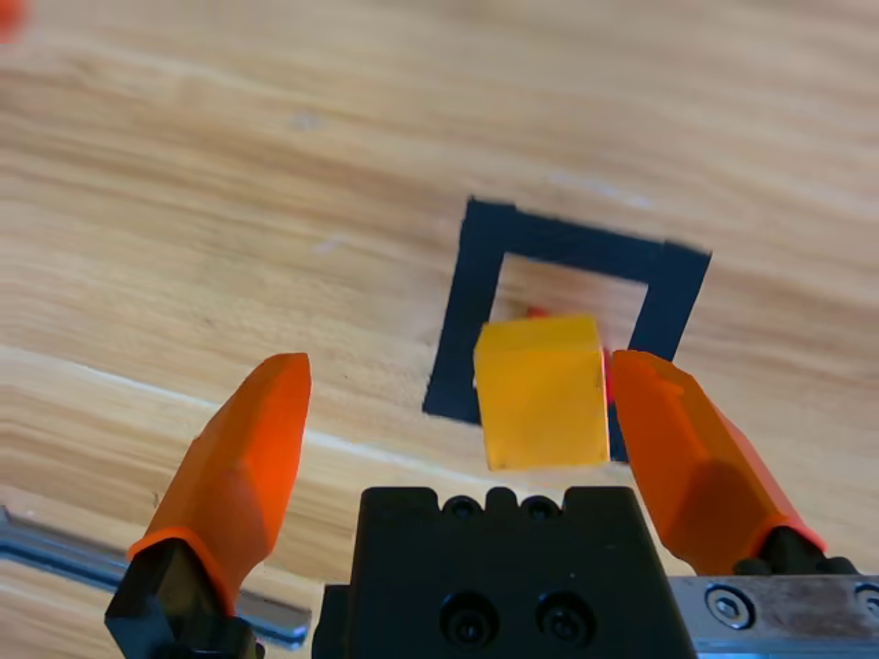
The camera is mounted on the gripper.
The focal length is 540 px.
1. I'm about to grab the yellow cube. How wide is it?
That'd be about 0.038 m.
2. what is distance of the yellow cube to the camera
0.161 m, roughly.
